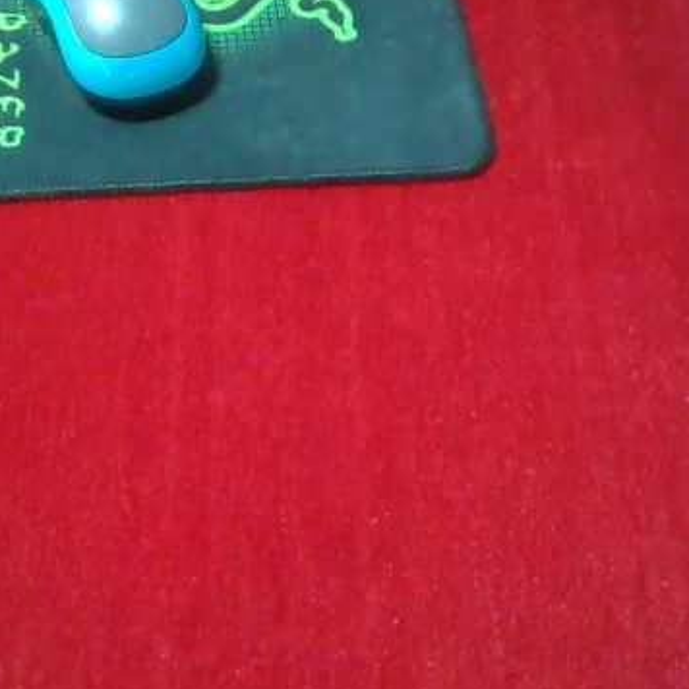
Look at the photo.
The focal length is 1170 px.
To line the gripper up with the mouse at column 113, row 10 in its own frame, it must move 16 millimeters up.
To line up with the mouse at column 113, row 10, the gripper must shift left.
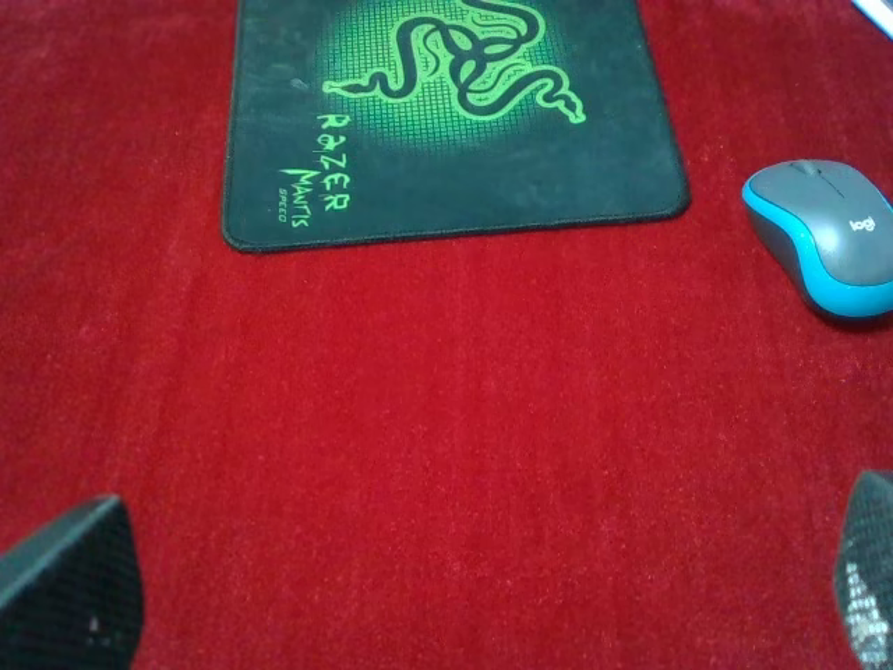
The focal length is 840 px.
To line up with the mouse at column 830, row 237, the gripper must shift right.
